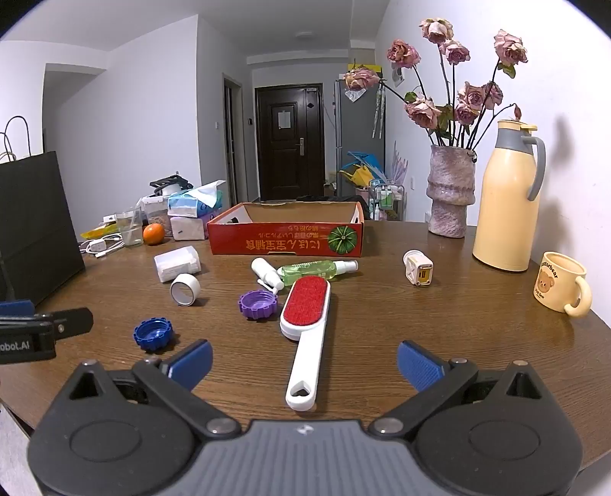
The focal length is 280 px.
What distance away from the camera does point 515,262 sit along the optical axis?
461 mm

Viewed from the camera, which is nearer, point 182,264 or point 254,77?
point 182,264

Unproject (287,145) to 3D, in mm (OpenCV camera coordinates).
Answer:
(-317, -2180, 4441)

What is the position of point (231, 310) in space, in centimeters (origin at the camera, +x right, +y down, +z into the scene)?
(-10.6, 4.9, 39.4)

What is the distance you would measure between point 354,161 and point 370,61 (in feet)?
5.338

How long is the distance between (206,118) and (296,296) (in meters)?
3.091

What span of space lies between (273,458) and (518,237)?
589mm

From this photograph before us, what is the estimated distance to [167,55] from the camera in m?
2.086

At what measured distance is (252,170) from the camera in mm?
4391

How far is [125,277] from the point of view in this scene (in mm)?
511

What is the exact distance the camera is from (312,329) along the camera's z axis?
0.314 m

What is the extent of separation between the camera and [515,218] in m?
0.431

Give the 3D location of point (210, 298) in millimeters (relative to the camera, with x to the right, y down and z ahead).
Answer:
(-149, 36, 426)

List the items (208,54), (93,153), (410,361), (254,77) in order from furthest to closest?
1. (254,77)
2. (93,153)
3. (208,54)
4. (410,361)

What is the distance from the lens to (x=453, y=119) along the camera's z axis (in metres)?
0.527

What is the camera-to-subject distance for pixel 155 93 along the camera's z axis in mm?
2275

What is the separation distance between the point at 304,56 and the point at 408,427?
498.6 centimetres

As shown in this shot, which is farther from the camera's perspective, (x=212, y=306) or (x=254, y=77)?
(x=254, y=77)

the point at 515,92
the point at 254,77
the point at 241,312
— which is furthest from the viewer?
the point at 254,77

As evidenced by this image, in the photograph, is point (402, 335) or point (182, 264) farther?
point (182, 264)

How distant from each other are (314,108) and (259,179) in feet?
5.123

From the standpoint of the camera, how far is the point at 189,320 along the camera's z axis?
0.369 m

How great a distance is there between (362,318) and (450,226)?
1.485 feet
